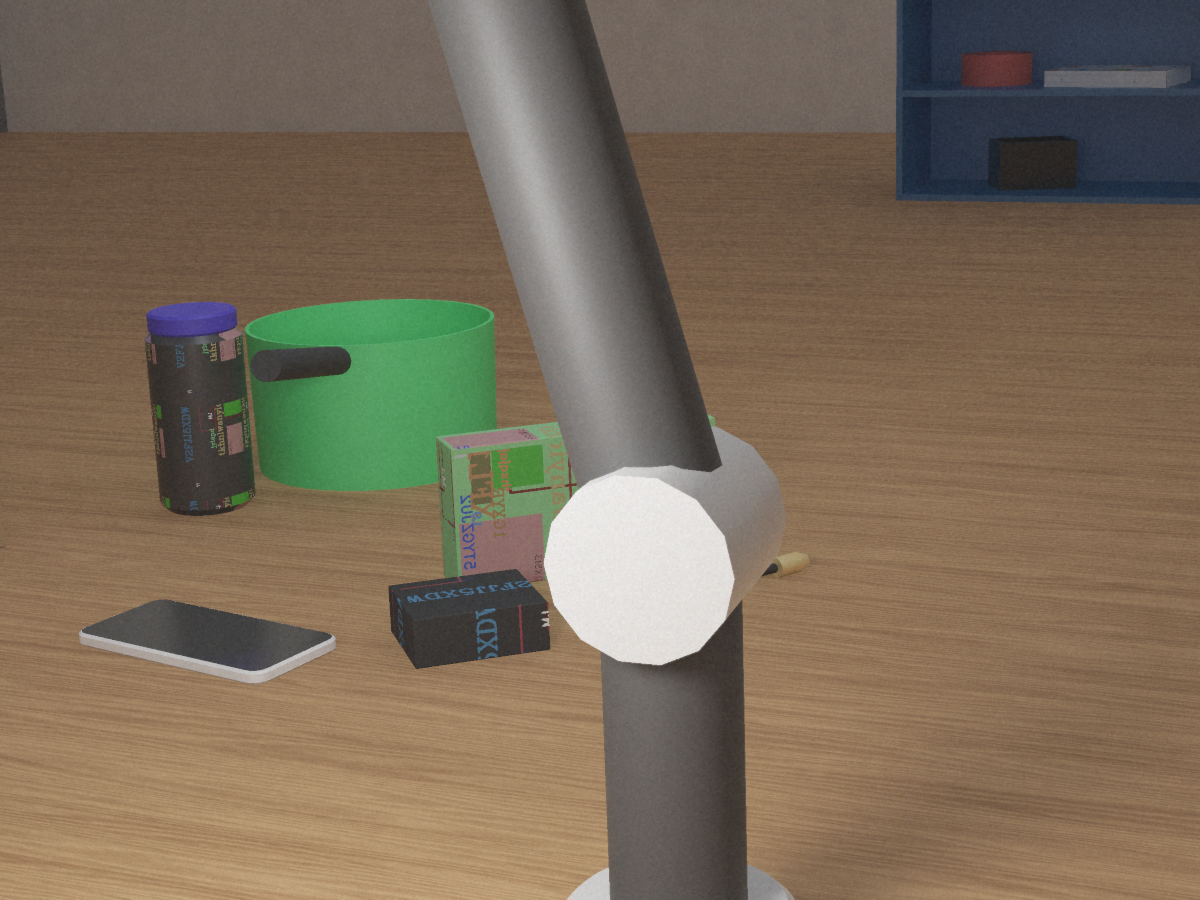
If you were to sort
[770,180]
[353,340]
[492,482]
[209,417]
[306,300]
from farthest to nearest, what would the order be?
[770,180]
[306,300]
[353,340]
[209,417]
[492,482]

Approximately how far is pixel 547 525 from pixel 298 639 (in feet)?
0.629

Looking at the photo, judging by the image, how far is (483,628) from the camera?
3.674 feet

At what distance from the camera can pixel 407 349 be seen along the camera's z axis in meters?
1.470

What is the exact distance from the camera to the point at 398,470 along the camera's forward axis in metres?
1.492

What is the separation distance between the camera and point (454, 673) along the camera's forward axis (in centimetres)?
110.5

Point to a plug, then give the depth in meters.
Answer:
[787,564], 1.247 meters

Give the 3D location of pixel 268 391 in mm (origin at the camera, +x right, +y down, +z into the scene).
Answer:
(-258, -46, 1506)

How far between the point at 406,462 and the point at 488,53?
0.846m

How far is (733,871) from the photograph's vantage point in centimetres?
73.4

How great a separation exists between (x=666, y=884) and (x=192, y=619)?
0.541 meters

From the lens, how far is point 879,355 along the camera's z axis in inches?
75.31

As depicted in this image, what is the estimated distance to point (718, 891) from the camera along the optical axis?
73.0 centimetres

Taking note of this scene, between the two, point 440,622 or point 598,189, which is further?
point 440,622

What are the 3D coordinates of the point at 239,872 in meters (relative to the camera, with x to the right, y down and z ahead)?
(-0.163, 0.191, 0.872)

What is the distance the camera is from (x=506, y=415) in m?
1.720

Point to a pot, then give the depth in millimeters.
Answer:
[368,390], 1471 millimeters

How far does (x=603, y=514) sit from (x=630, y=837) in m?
0.132

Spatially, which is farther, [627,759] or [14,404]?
[14,404]
